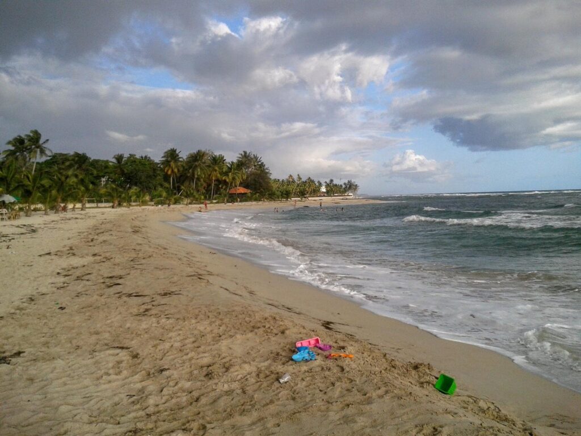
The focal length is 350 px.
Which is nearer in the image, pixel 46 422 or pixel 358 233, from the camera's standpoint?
pixel 46 422

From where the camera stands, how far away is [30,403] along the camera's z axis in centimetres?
301

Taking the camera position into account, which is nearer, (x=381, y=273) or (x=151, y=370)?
(x=151, y=370)

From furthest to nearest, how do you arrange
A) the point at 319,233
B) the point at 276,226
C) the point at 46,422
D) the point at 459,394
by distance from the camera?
the point at 276,226 → the point at 319,233 → the point at 459,394 → the point at 46,422

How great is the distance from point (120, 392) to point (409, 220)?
2975cm

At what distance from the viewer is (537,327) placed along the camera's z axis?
5574 mm

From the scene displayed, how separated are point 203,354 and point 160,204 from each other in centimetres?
5257

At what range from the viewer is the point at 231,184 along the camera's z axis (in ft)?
252

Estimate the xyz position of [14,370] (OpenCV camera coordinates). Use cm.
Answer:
(-289, 160, 364)

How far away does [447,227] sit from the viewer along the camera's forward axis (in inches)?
919

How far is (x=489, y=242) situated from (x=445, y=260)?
5.58 metres

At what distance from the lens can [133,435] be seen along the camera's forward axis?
8.41 feet

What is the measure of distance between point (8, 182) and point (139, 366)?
90.3ft

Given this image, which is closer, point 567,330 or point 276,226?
point 567,330

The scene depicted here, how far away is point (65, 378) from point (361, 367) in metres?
3.02

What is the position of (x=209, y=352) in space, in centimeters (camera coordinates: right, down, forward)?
(-94, 156, 403)

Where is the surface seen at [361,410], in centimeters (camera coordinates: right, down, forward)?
(58, 158, 285)

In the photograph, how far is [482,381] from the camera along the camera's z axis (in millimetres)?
3859

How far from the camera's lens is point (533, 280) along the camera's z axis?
900 centimetres

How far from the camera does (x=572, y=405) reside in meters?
3.46

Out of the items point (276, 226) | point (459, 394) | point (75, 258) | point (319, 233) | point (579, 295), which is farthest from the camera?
point (276, 226)

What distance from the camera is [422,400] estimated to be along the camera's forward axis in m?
3.02

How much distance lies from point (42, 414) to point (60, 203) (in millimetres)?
35233
